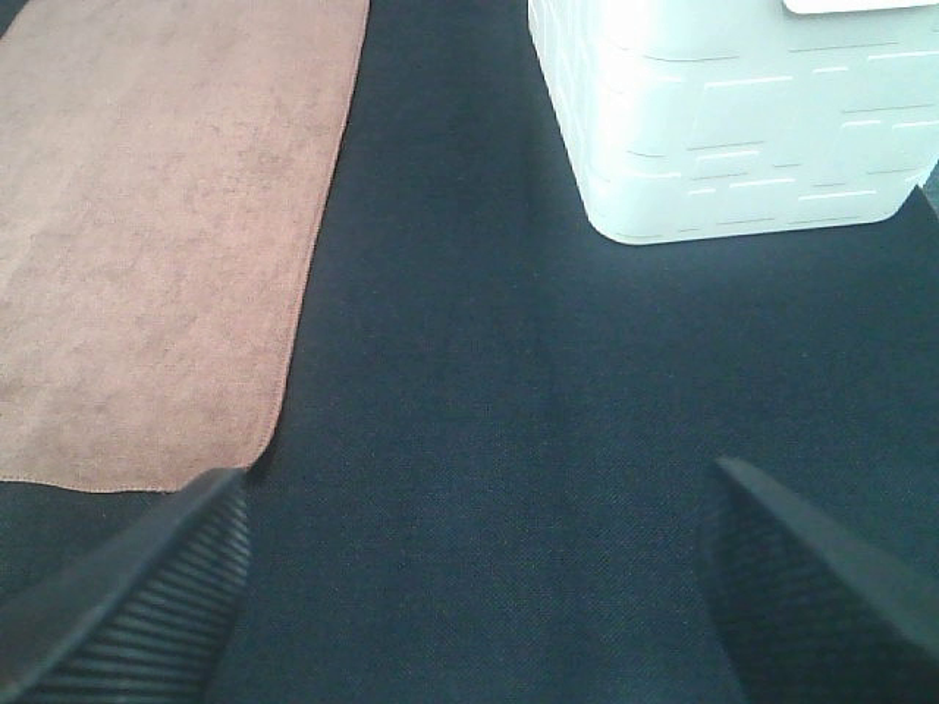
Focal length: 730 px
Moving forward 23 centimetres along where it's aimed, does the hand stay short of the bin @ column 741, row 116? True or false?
True
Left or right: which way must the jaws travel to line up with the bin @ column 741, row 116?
right
